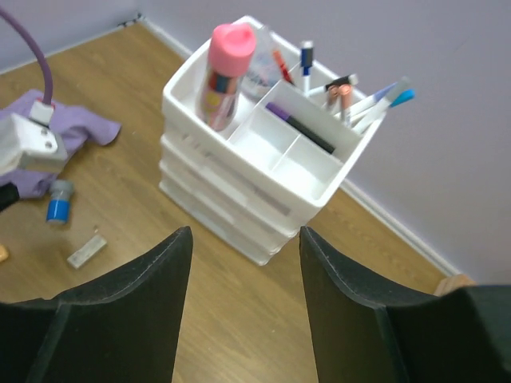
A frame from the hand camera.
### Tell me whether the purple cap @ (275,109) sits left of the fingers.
nope

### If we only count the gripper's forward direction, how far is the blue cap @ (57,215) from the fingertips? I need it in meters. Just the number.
0.194

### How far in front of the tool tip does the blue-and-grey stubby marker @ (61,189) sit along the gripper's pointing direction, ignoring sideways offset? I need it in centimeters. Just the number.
23.3

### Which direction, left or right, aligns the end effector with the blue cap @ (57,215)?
left

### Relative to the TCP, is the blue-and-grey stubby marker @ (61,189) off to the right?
nope

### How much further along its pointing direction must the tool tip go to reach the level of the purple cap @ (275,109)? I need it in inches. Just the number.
10.4

